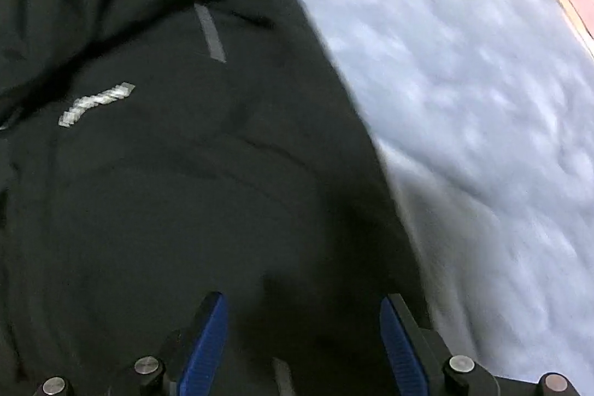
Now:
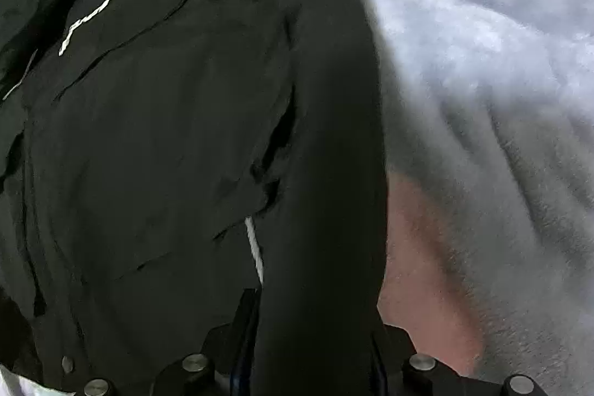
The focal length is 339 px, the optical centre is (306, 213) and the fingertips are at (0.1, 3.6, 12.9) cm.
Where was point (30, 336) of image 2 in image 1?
out of view
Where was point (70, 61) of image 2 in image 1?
[76, 141]
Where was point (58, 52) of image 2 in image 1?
[58, 119]
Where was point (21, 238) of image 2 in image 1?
[0, 305]
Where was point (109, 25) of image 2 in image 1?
[128, 122]
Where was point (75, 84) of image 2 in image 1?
[87, 177]
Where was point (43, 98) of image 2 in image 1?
[36, 164]
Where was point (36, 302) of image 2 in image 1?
[18, 374]
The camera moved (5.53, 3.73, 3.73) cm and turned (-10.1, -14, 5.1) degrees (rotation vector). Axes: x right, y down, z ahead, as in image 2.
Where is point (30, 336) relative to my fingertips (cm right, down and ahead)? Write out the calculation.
In image 1: out of view, so can't triangulate
Depth by eye ≈ 20.5 cm
Right of the camera ≈ -23.9 cm
Down from the camera ≈ 10.6 cm
Offset = (right, down, depth) − fingertips = (-23.9, 10.6, 20.5) − (0.1, 3.6, 12.9) = (-24.0, 7.0, 7.6) cm
Between the fingers? no
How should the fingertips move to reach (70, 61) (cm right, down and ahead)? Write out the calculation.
In image 1: (76, 141)
Lens distortion: too large to triangulate
Depth by eye ≈ 17.5 cm
Right of the camera ≈ -16.3 cm
Down from the camera ≈ -10.5 cm
Offset = (right, down, depth) − fingertips = (-16.3, -10.5, 17.5) − (0.1, 3.6, 12.9) = (-16.4, -14.1, 4.6) cm
Between the fingers? no
